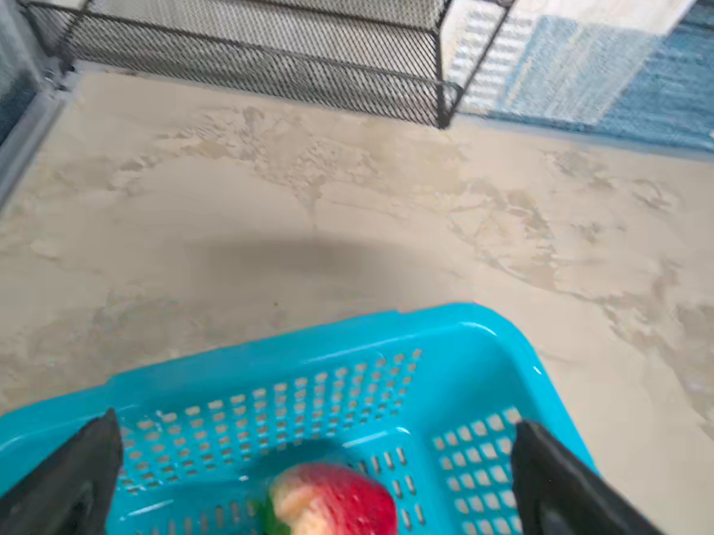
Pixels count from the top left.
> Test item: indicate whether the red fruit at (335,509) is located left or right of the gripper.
right
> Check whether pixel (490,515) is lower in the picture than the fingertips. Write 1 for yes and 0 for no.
1
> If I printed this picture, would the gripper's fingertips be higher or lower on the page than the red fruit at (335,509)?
higher
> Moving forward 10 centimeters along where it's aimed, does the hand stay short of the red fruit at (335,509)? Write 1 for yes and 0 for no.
0
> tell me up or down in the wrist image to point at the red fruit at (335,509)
down
